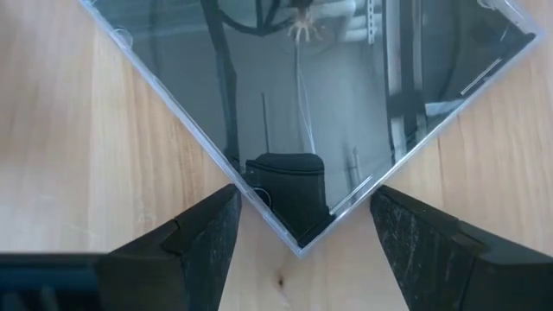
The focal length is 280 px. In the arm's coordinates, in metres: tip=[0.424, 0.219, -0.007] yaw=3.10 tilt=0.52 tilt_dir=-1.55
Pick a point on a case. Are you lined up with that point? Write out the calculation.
Case: at (312, 86)
Where the gripper would land: (304, 203)
Error right in the image ≈ 0.003 m
Error up in the image ≈ 0.046 m
Image right, in the arm's axes = (cos(yaw), sin(yaw)) = (cos(3.10), sin(3.10)) = (-0.999, 0.042)
Image up, in the arm's axes = (-sin(yaw), cos(yaw)) = (-0.042, -0.999)
Move = error right × image right + error up × image up = 0.003 × (-0.999, 0.042) + 0.046 × (-0.042, -0.999) = (-0.005, -0.046) m
New position = tip + move = (0.424, 0.219) + (-0.005, -0.046) = (0.419, 0.173) m
Length of the move = √((-0.005)² + (-0.046)²) = 0.046 m
Lined up (within 0.02 m)? 0.046 ≥ 0.02, so no
